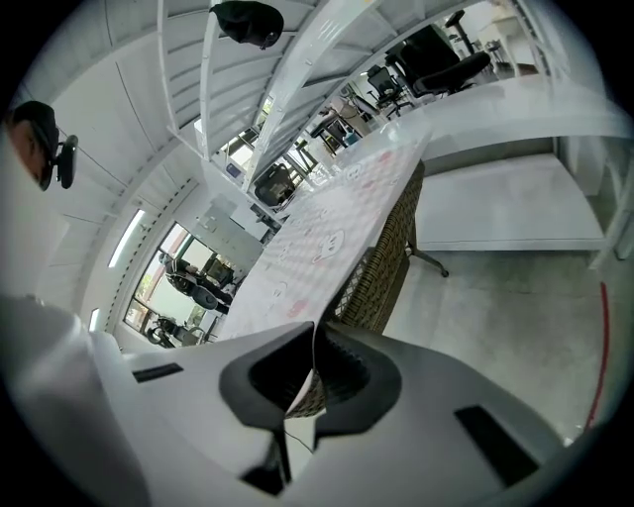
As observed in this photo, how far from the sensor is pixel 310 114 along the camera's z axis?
60.5cm
